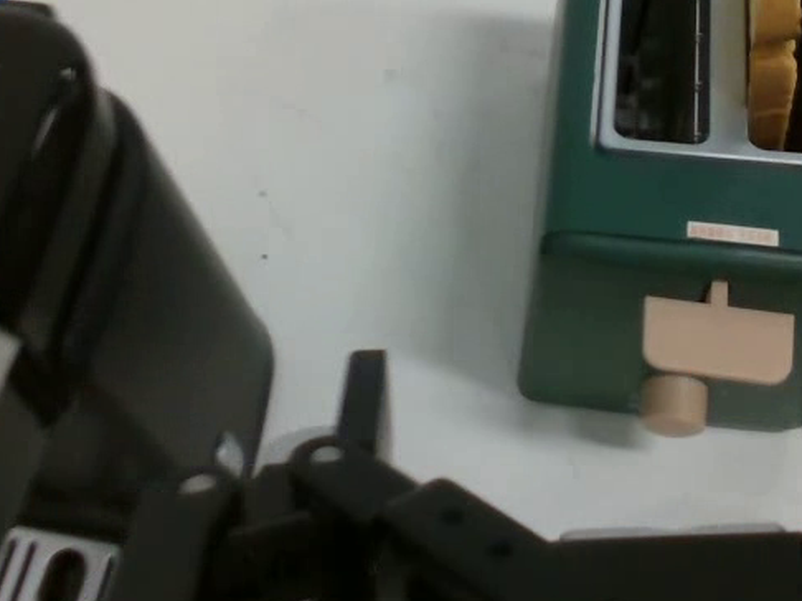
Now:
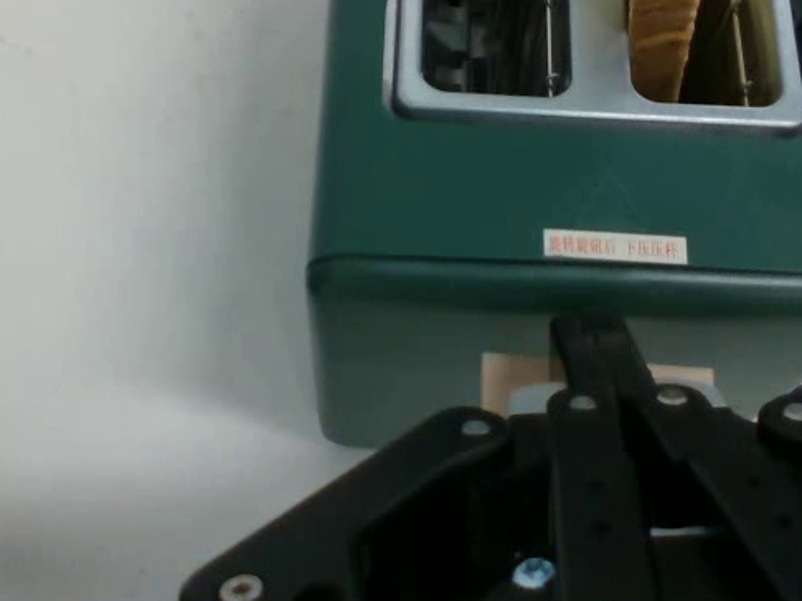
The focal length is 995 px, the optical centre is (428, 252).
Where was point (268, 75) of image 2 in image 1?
[485, 143]
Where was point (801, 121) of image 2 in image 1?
out of view
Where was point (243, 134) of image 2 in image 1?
[466, 184]
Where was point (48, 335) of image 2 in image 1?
[330, 313]
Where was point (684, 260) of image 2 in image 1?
[776, 243]
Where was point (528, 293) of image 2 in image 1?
[676, 258]
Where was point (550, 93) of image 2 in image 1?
[695, 142]
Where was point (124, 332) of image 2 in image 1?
[381, 315]
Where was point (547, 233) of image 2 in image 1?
[689, 223]
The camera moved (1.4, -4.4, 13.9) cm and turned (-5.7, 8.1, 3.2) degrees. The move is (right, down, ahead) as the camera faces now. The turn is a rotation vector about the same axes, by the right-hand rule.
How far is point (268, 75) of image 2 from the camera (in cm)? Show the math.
In image 1: (485, 143)
Lens distortion: small
Corrected for the turn = (485, 143) rotated by (5.7, -8.1, -3.2) degrees = (335, 42)
Shift in x = 335 - 268 = 67 px
Pixels from centre = 335 - 428 = -93 px
Depth = (focal length × move right - pixels from centre × move ahead) / shift = (995 × 1.4 - (-93) × 13.9) / 67 = (1393 - (-1292.7)) / 67 = 2685.7 / 67 = 40.1 cm
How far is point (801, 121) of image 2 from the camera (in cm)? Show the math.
In image 1: out of view, so can't triangulate
Estimated depth ≈ 22.0 cm
